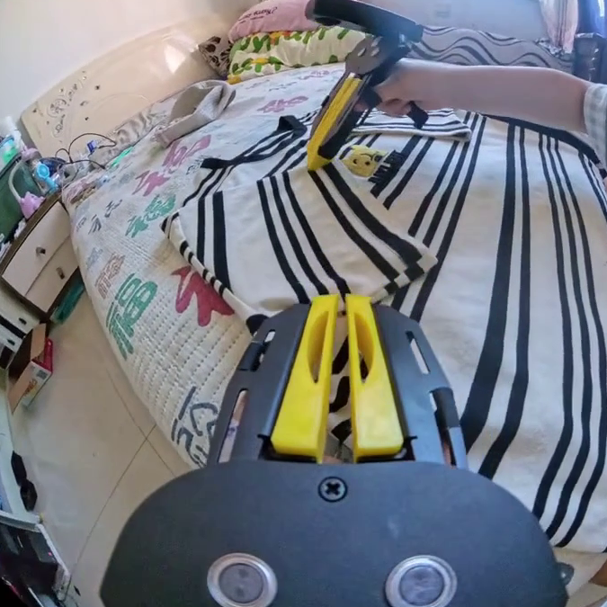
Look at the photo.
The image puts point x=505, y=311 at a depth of 14.8 centimeters.
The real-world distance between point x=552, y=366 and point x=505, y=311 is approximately 5.4 centimeters.
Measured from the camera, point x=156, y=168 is 51.7 centimeters away.
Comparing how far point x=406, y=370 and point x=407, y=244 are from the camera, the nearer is point x=406, y=370.
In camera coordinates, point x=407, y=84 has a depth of 19.2 centimeters.
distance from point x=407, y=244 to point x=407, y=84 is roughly 18.8 centimeters
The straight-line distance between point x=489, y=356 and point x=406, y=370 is 10.4 centimeters.
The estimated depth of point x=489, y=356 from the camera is 13.3 centimeters.
